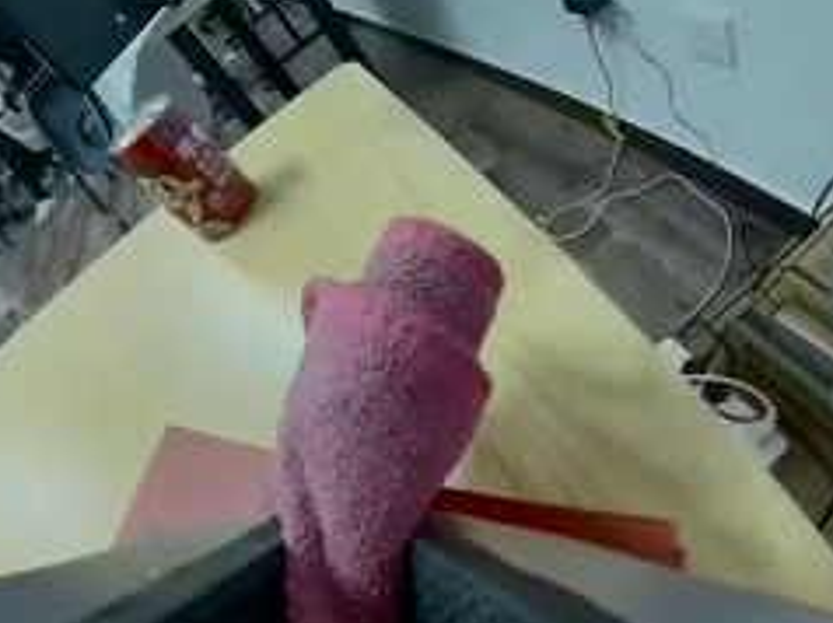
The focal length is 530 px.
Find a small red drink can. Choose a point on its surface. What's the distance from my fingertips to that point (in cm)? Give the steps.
Where the fingertips would meet: pixel (321, 492), depth: about 10.7 cm
Small red drink can: pixel (169, 148), depth: about 29.6 cm
Ahead = object depth - fingertip depth = 29.6 - 10.7 = 18.9 cm
Right of the fingertips: about -10.0 cm
Down from the fingertips: about -10.9 cm
Total distance = sqrt(ahead^2 + right^2 + down^2) = sqrt(18.9^2 + (-10.0)^2 + (-10.9)^2) = 24.0 cm
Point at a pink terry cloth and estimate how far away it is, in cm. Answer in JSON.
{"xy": [386, 393], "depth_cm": 9.2}
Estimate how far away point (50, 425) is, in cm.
31.2
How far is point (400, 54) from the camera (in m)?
2.055
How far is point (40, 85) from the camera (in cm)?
192.0
